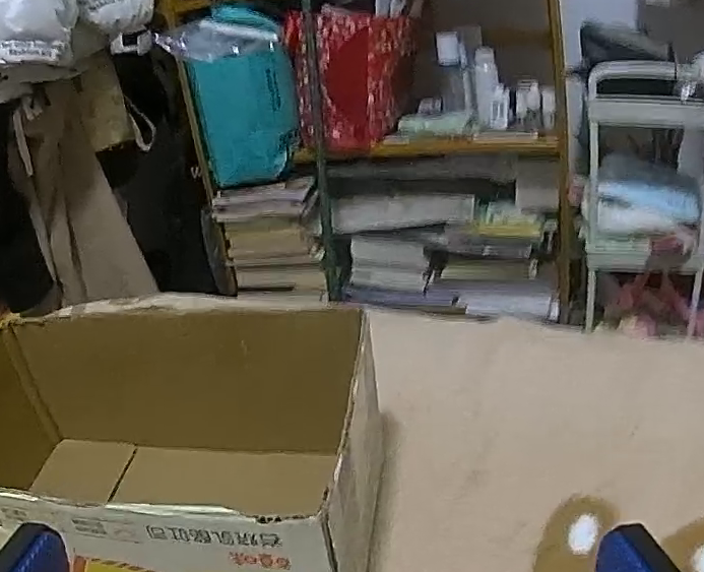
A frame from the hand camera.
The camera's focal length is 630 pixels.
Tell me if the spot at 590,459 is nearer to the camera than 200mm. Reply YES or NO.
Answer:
NO
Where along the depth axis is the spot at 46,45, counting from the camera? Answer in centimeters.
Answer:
83.3cm
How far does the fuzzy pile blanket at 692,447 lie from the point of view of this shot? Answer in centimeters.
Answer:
35.7cm
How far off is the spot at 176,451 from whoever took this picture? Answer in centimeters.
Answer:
39.9cm
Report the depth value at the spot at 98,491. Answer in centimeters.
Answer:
37.6cm
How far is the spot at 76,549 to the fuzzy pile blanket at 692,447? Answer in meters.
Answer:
0.365m
